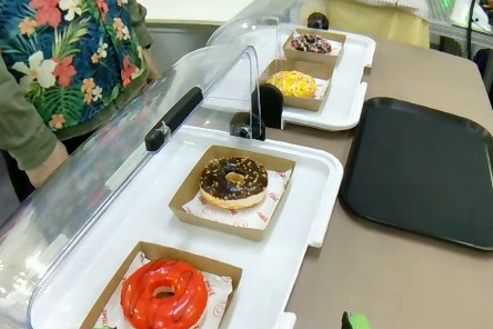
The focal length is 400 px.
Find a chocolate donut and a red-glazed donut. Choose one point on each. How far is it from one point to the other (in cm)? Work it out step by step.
Chocolate donut: at (233, 181), depth ≈ 55.2 cm
Red-glazed donut: at (163, 295), depth ≈ 43.2 cm
Gap across the image ≈ 15.7 cm
Depth gap = 55.2 − 43.2 = 12.0 cm
Total distance = √(gap across the image² + depth gap²) = √(15.7² + 12.0²) = 19.8 cm
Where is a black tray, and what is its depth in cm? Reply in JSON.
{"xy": [423, 175], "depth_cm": 56.1}
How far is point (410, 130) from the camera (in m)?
0.645
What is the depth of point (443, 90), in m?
0.746
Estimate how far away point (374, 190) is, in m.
0.548
